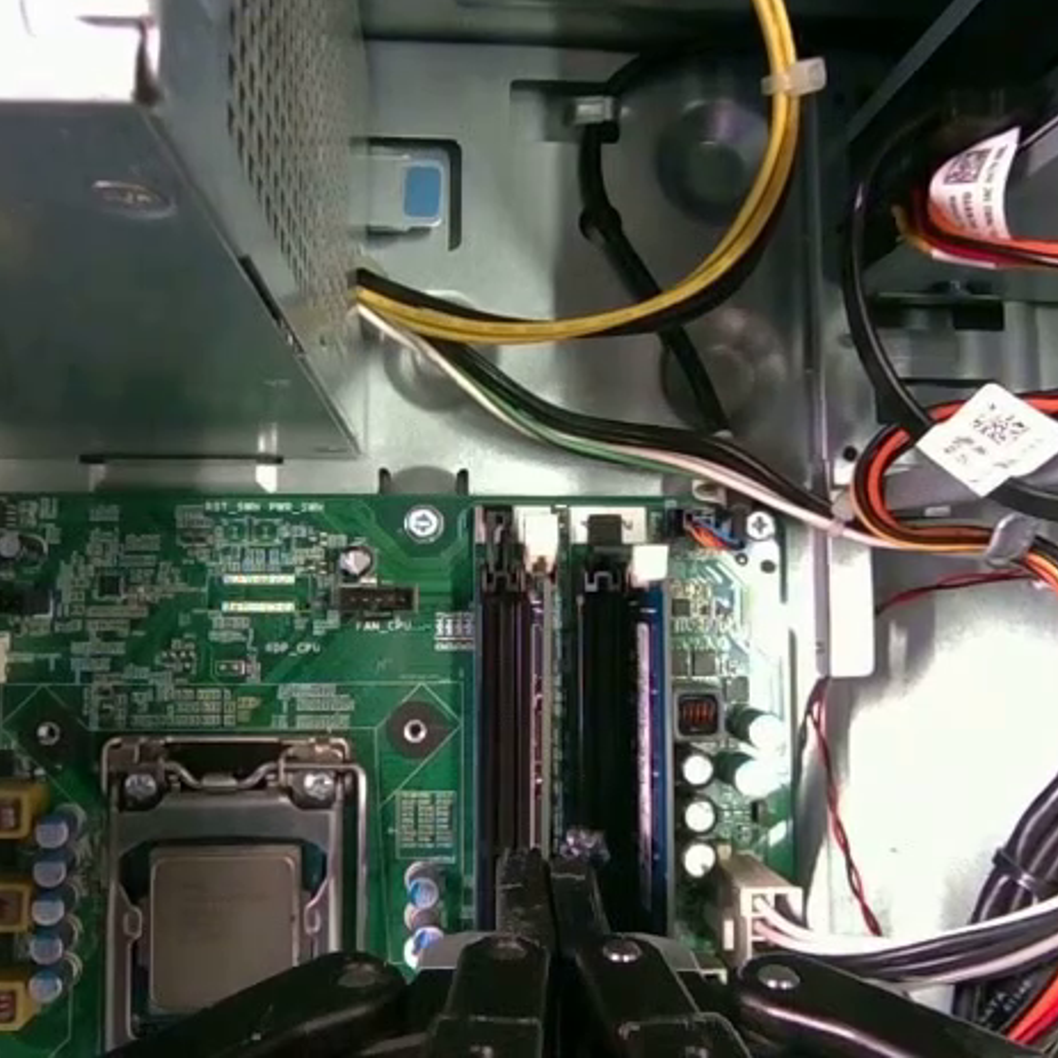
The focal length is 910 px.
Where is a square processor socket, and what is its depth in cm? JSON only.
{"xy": [222, 899], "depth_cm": 17.9}
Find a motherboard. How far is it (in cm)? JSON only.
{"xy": [115, 755], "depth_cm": 18.4}
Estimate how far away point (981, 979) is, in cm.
14.5
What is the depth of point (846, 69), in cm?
21.0
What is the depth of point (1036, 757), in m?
0.213
